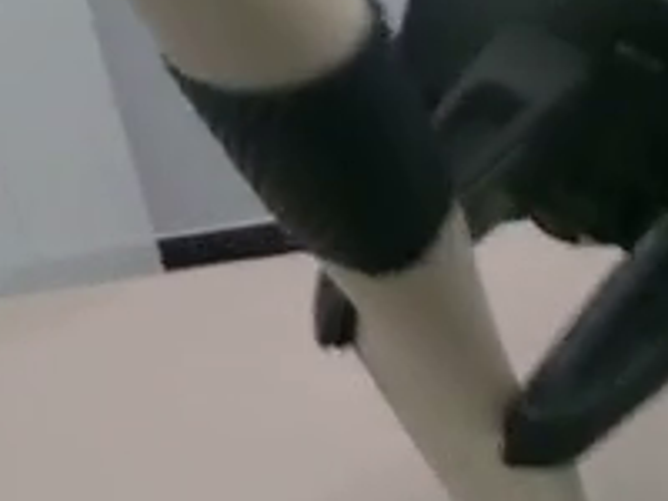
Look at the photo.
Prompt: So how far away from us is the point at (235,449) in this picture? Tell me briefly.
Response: About 72.4 cm from the camera.

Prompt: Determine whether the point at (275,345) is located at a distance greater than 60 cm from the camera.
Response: yes

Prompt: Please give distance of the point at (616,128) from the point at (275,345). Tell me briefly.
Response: ~62.4 cm

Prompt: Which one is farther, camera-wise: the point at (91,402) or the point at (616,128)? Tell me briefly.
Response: The point at (91,402) is the more distant one.

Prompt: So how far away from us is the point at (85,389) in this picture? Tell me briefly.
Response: Roughly 82.0 cm from the viewpoint.

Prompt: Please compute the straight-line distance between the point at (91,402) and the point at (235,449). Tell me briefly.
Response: My estimate is 14.1 cm.

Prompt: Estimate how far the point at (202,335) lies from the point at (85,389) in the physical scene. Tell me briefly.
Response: About 10.3 cm, straight-line.

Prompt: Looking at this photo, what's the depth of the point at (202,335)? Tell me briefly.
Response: Maybe 86.6 cm.

